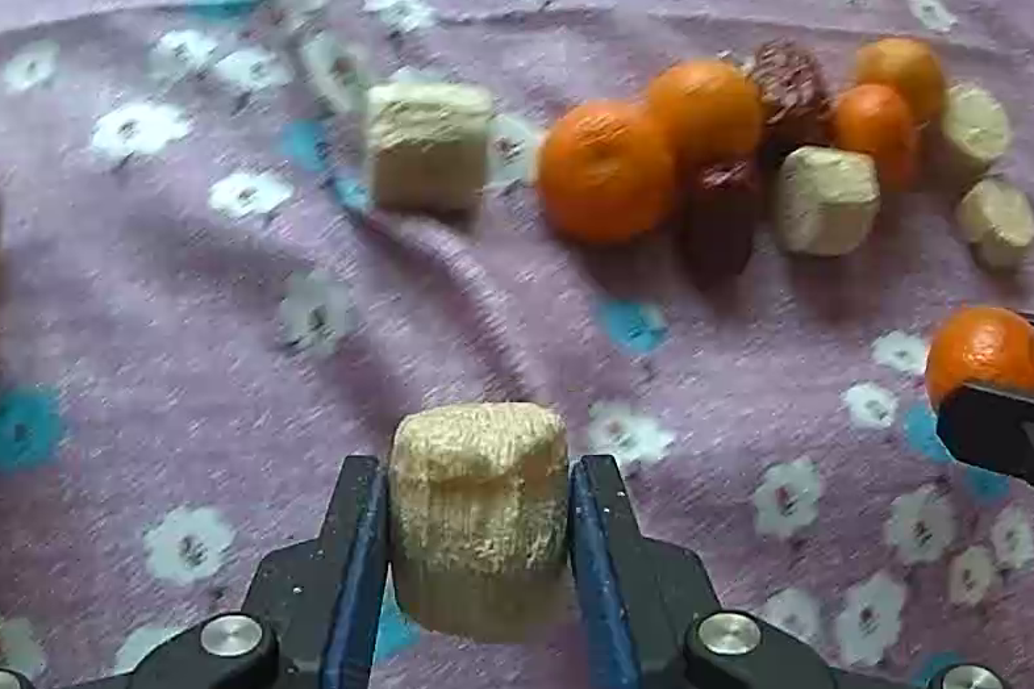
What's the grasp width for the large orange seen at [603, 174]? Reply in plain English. The large orange seen at [603, 174] measures 0.036 m across.
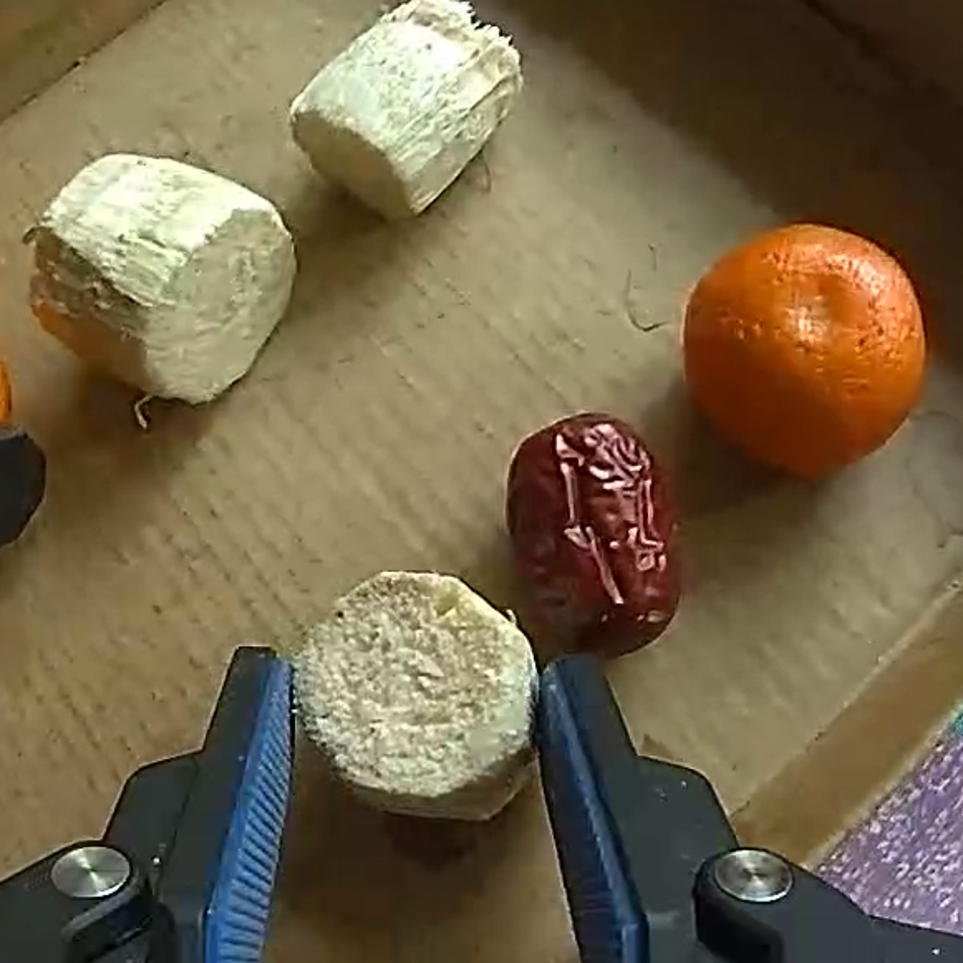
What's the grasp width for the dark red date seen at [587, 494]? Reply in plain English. The dark red date seen at [587, 494] measures 0.021 m across.
